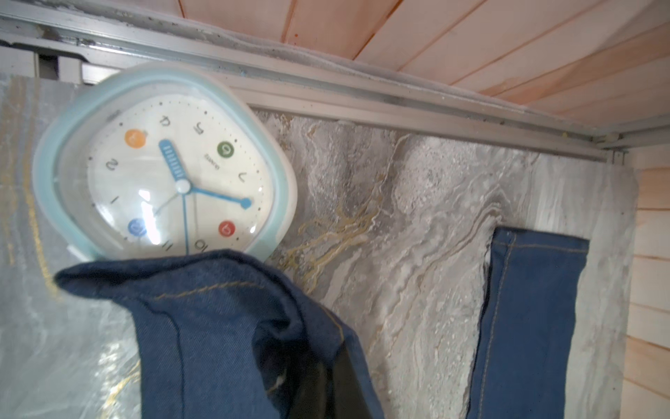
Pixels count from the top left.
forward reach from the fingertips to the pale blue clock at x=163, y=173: 0.05 m
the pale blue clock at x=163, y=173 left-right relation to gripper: left
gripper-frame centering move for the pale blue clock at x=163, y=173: 0.08 m left / 0.06 m up
